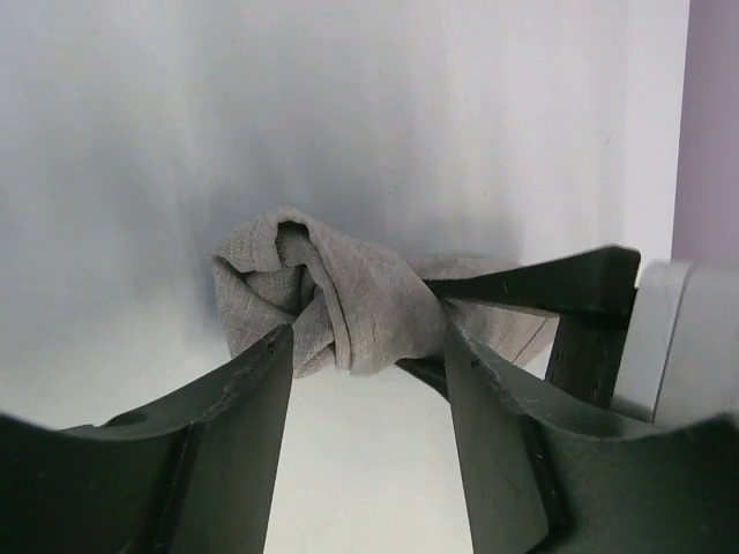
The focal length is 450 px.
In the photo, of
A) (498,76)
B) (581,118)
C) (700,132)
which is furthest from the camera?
(700,132)

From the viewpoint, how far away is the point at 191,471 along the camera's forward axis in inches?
2.62

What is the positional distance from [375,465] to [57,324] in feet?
0.590

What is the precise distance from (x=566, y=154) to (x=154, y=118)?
327mm

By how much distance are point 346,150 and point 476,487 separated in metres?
0.159

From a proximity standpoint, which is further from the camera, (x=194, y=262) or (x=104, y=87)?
(x=194, y=262)

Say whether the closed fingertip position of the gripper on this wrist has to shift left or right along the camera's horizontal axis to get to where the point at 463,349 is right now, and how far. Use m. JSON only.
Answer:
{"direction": "right", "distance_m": 0.026}

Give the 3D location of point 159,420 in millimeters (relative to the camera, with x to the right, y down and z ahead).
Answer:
(-34, 24, 72)

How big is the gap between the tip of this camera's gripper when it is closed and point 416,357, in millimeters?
74

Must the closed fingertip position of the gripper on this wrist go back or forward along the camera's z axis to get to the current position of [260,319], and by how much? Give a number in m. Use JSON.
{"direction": "forward", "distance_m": 0.024}

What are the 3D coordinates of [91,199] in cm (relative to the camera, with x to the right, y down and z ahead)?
(-9.1, -2.5, 14.5)

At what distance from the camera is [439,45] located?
24.7cm

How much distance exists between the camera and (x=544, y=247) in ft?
1.208

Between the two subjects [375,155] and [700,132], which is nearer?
[375,155]

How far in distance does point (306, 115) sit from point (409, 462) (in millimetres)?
210

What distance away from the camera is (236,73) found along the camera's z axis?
17.2 centimetres

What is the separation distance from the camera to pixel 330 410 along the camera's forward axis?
228 mm

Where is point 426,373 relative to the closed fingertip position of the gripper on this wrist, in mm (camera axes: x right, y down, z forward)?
(27, 28, 60)

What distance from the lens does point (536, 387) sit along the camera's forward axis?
91 mm

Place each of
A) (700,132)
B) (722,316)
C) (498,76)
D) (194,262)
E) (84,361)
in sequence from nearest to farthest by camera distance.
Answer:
(722,316) < (84,361) < (194,262) < (498,76) < (700,132)

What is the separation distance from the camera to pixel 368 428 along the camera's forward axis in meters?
0.248

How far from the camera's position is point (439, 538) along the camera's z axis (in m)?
0.309

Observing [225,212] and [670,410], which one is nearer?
[670,410]

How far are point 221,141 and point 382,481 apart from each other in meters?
0.206

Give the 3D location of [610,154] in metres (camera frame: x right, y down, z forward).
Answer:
(0.235, -0.119, 0.439)

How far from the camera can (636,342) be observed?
0.462 feet

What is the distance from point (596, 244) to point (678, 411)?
0.354 m
